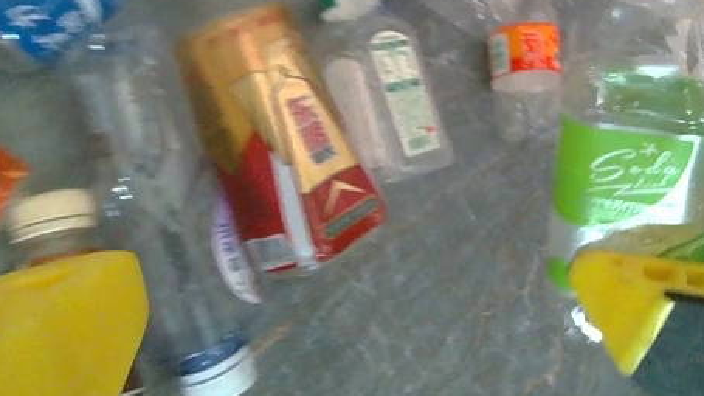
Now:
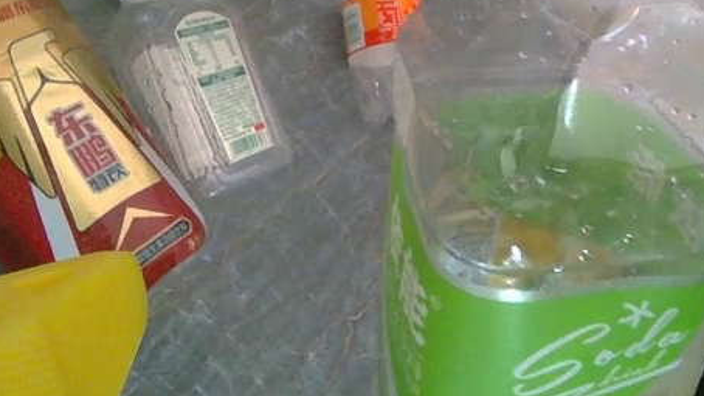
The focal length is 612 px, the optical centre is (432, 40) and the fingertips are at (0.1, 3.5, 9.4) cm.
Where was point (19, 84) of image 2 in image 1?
[267, 75]
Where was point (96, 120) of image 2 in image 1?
[317, 109]
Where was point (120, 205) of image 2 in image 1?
[330, 178]
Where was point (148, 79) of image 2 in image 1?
[339, 84]
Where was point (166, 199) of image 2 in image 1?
[362, 178]
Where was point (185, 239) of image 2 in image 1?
[373, 213]
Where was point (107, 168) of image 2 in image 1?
[323, 147]
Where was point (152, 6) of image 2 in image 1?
[345, 25]
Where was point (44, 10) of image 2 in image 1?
[284, 20]
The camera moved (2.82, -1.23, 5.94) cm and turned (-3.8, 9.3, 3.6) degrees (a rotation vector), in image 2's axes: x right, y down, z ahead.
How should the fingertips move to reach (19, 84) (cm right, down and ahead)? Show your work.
In image 1: (267, 75)
Lens distortion: small
With the camera's turn undone = (267, 75) rotated by (3.8, -9.3, -3.6) degrees = (157, 49)
Shift in x = 157 − 19 = 138 px
Pixels from centre = 157 − 432 = -275 px
Depth = (focal length × move right − pixels from centre × move ahead) / shift = (612 × 2.82 − (-275) × 5.94) / 138 = (1725.84 − (-1633.5)) / 138 = 3359.34 / 138 = 24.3 cm
Right of the camera ≈ -16.6 cm
Down from the camera ≈ 1.8 cm
From the fingertips = (right, down, depth) − fingertips = (-16.6, 1.8, 24.3) − (0.1, 3.5, 9.4) = (-16.7, -1.7, 14.9) cm
If I closed now, would that point be between the fingertips? no
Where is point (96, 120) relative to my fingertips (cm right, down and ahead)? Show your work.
In image 1: (317, 109)
Lens distortion: small
With the camera's turn undone = (317, 109) rotated by (3.8, -9.3, -3.6) degrees = (215, 81)
Shift in x = 215 − 96 = 119 px
Pixels from centre = 215 − 432 = -217 px
Depth = (focal length × move right − pixels from centre × move ahead) / shift = (612 × 2.82 − (-217) × 5.94) / 119 = (1725.84 − (-1288.98)) / 119 = 3014.82 / 119 = 25.3 cm
Right of the camera ≈ -14.0 cm
Down from the camera ≈ 3.3 cm
From the fingertips = (right, down, depth) − fingertips = (-14.0, 3.3, 25.3) − (0.1, 3.5, 9.4) = (-14.1, -0.2, 15.9) cm
If I closed now, would that point be between the fingertips? no
